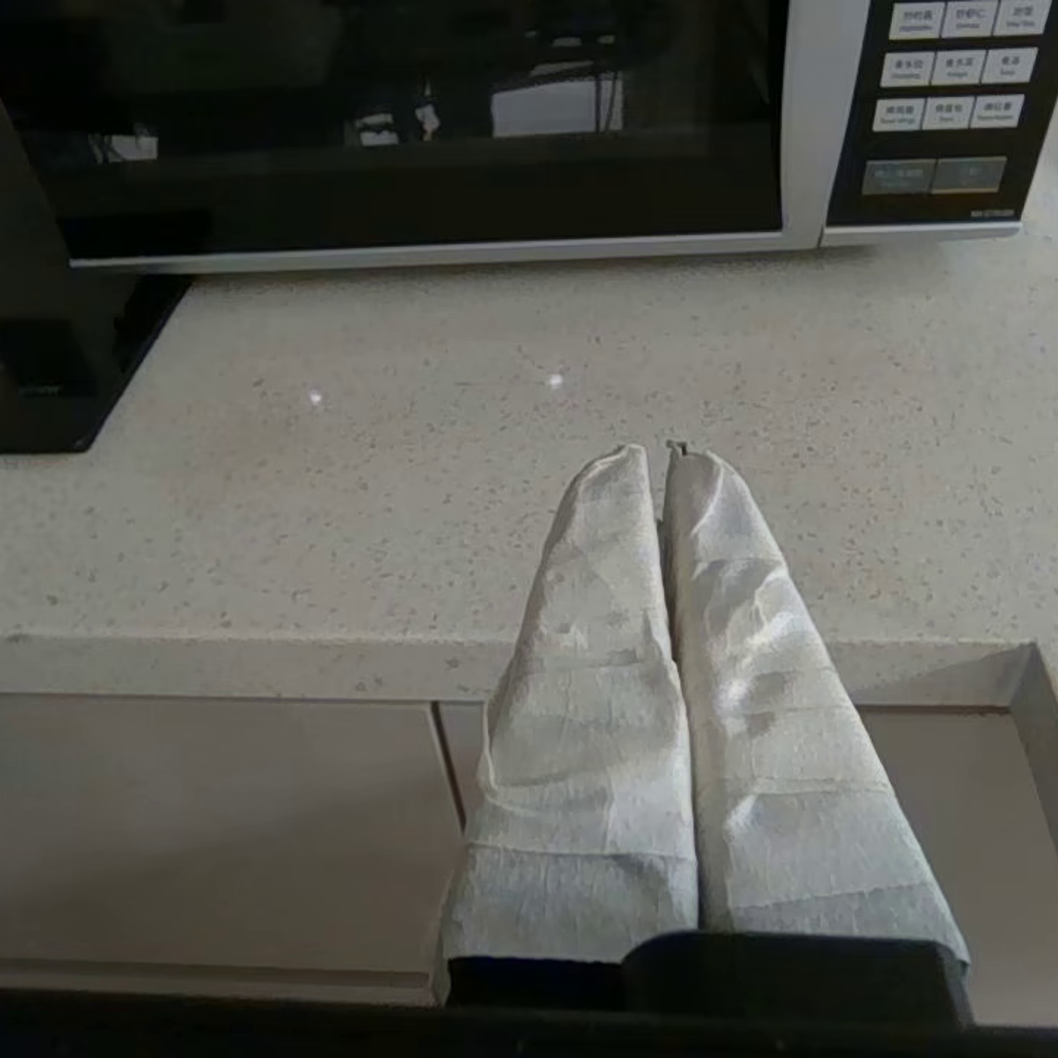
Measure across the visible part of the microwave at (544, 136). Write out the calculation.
Real span ≈ 49.2 cm
Endpoints: (18, 136), (1044, 136)
Apparent span = 1044 − 18 = 1026 px
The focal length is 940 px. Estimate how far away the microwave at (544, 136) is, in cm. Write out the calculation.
Depth = focal length × real span / apparent span = 940 × 49.2 / 1026 = 45.1 cm
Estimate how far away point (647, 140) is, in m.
0.448
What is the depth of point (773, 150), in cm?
45.0
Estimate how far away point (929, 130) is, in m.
0.443
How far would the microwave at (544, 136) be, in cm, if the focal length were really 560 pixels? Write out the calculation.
Depth = focal length × real span / apparent span = 560 × 49.2 / 1026 = 26.9 cm
